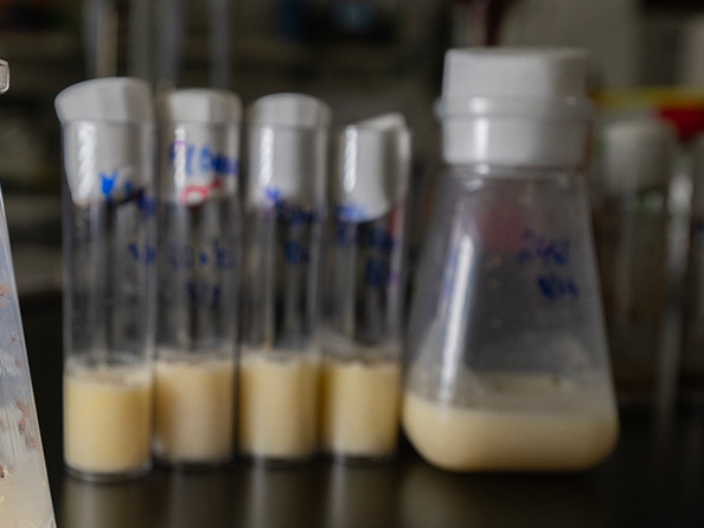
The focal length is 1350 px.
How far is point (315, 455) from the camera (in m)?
0.377
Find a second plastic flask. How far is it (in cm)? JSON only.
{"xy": [510, 277], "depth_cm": 36.3}
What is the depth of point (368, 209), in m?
0.364
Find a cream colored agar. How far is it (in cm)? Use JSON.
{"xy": [514, 426], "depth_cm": 35.5}
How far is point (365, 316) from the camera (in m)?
0.371
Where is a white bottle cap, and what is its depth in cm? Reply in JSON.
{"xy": [514, 107], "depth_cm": 34.8}
